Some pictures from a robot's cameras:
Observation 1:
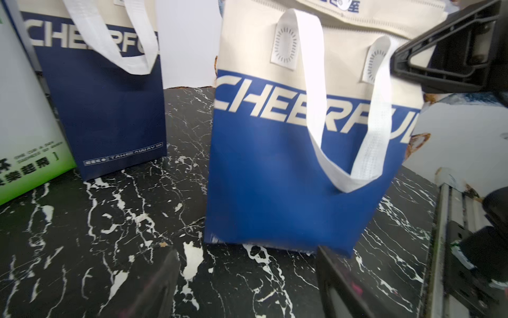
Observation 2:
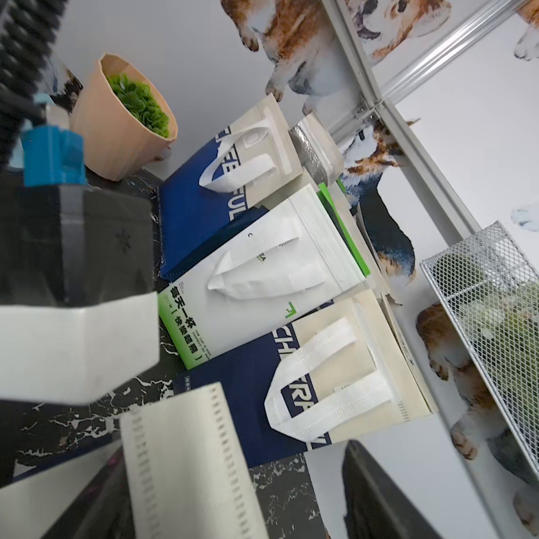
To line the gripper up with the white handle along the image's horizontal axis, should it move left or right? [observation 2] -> right
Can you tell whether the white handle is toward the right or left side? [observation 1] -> left
